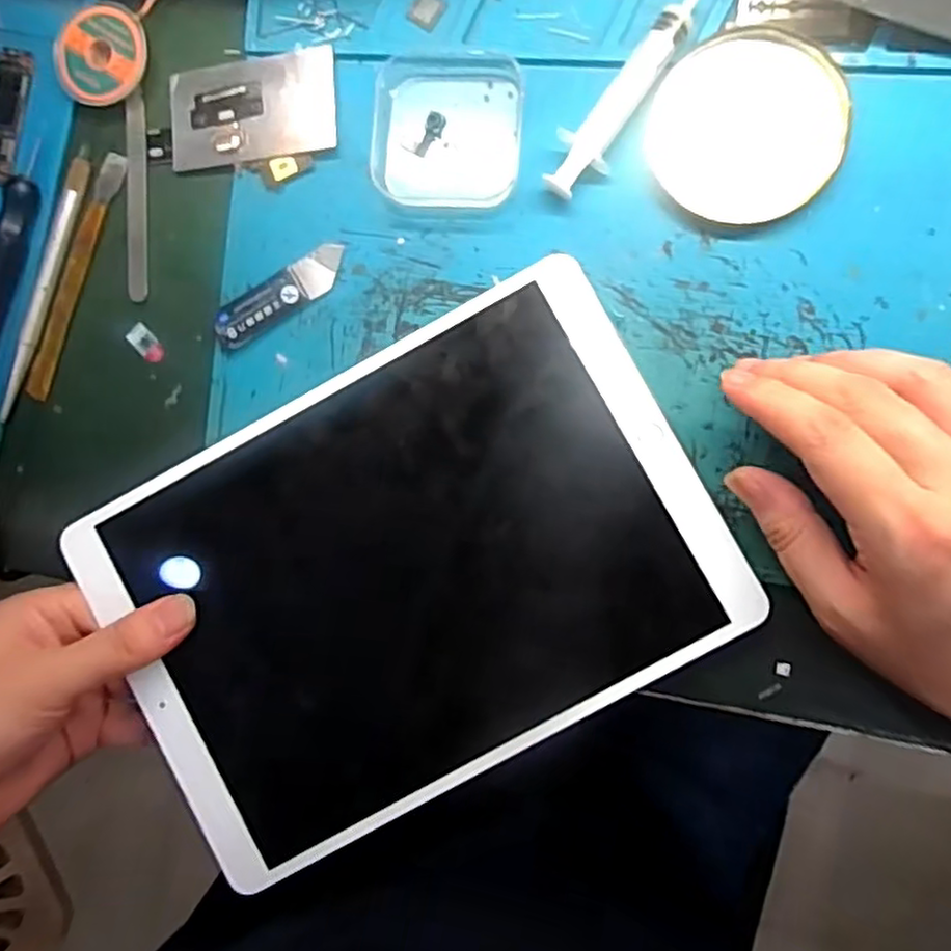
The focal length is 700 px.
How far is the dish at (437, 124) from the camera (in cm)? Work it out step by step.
Opposite edges: (446, 55), (446, 209)
Physical size across the view ≈ 6.6 cm
Size in the image = 209 - 55 = 154 px
Distance = focal length × physical size / size in the image = 700 × 6.6 / 154 = 30.0 cm
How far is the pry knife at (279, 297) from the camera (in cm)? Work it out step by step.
Opposite edges: (215, 336), (343, 254)
Physical size across the view ≈ 6.9 cm
Size in the image = √((343 - 215)² + (336 - 254)²) = 152 px
Distance = focal length × physical size / size in the image = 700 × 6.9 / 152 = 31.8 cm
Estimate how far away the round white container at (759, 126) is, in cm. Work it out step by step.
Opposite edges: (645, 126), (850, 126)
Physical size across the view ≈ 8.3 cm
Size in the image = 850 - 645 = 205 px
Distance = focal length × physical size / size in the image = 700 × 8.3 / 205 = 28.3 cm
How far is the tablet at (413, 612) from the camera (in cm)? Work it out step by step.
Opposite edges: (145, 720), (676, 434)
Physical size across the view ≈ 25.2 cm
Size in the image = √((676 - 145)² + (720 - 434)²) = 603 px
Distance = focal length × physical size / size in the image = 700 × 25.2 / 603 = 29.3 cm
